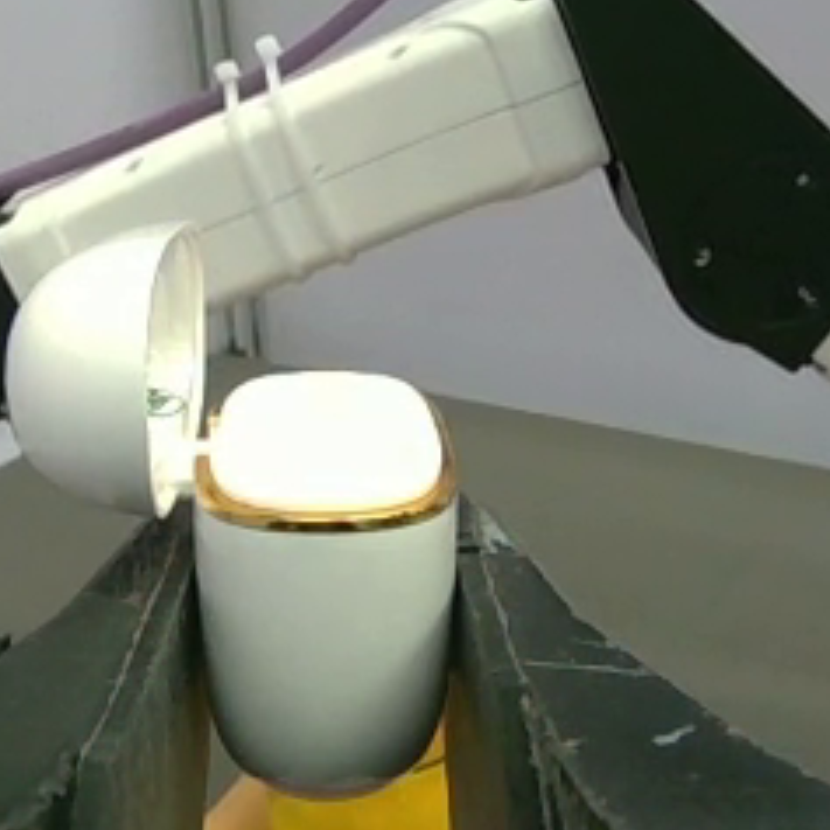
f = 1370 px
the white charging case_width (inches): 0.9
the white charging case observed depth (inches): 4.6
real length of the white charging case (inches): 1.6
